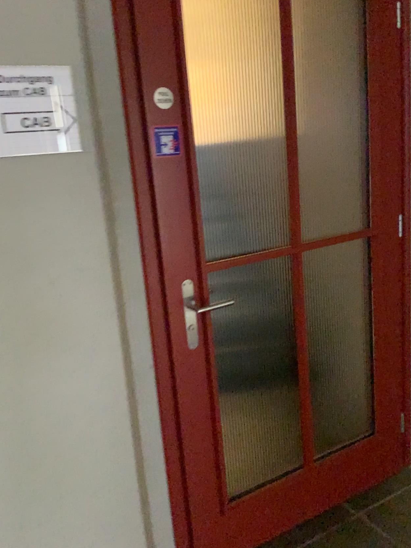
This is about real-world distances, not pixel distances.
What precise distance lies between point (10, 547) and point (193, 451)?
0.61 meters

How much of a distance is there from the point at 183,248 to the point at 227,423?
658 millimetres

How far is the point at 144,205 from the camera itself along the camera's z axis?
5.07 ft

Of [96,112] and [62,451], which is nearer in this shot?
[96,112]

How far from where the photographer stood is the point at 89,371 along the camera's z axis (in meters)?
1.49

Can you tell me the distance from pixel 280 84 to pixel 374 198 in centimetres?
62

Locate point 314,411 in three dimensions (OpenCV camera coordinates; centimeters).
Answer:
(54, 68, 261)

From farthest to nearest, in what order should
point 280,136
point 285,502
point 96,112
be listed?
1. point 285,502
2. point 280,136
3. point 96,112

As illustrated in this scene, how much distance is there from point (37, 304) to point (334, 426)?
1.76 metres

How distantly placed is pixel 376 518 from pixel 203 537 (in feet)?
2.35

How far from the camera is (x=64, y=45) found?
51.5 inches

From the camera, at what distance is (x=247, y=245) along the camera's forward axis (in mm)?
1768

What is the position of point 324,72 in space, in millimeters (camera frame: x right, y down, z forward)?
(506, -857, 2202)

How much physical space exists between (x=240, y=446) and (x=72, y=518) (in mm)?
624

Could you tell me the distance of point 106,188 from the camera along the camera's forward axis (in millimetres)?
1419

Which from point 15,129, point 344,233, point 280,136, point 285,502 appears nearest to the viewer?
point 15,129

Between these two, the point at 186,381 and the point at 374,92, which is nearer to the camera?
the point at 186,381

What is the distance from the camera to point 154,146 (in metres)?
1.54

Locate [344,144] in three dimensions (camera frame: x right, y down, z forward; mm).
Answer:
(606, -566, 2265)

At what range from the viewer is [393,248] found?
211 centimetres

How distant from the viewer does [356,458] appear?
2.21m

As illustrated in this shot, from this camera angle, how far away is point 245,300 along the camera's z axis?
1.82m

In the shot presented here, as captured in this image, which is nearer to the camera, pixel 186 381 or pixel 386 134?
pixel 186 381
